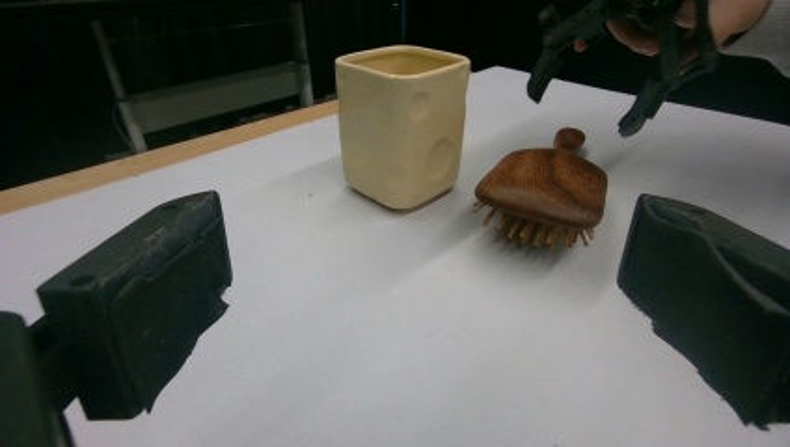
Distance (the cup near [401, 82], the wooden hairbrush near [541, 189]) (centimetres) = 11
